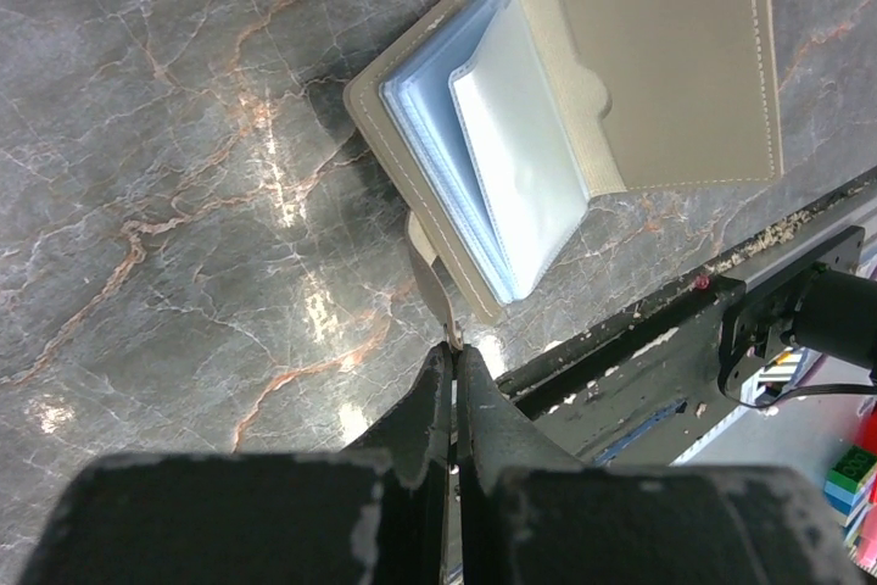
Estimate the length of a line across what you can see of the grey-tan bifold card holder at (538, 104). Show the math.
Real size ≈ 12.4 cm
Edges: (398, 189), (771, 38)
Size in pixels = √((771 - 398)² + (189 - 38)²) = 402 px
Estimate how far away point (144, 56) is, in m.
0.132
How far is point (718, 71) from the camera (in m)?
0.170
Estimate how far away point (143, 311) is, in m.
0.150
